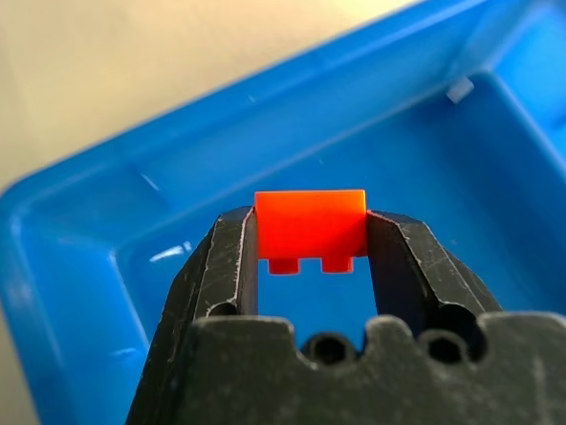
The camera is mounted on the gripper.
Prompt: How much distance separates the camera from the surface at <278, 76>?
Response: It's about 12 cm away.

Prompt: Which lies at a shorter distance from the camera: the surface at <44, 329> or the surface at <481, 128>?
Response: The surface at <44, 329> is nearer the lens.

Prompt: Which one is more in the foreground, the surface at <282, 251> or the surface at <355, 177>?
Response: The closer one is the surface at <282, 251>.

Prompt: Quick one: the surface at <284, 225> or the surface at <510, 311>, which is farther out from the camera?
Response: My answer is the surface at <510, 311>.

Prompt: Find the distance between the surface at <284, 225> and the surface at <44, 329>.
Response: Roughly 8 cm.

